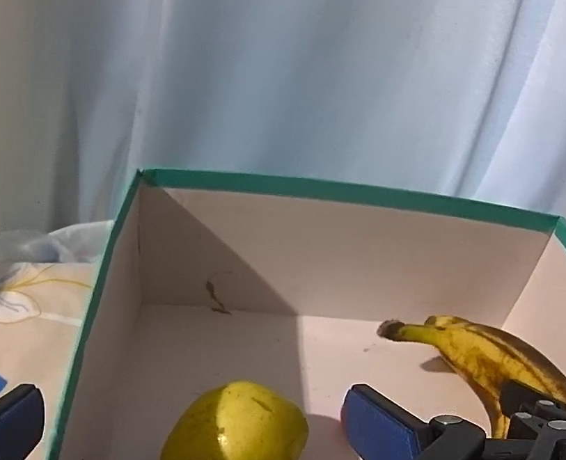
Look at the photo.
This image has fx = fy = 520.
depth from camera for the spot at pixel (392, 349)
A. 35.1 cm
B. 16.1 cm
A
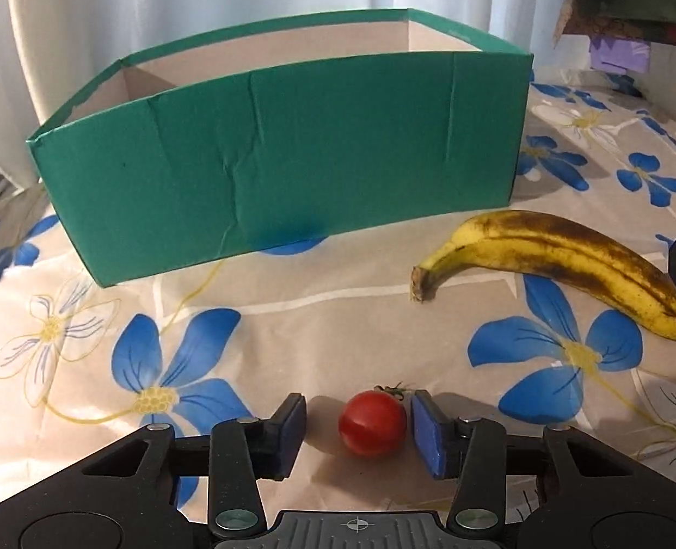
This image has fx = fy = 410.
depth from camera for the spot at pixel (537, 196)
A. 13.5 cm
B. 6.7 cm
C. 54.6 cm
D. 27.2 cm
D
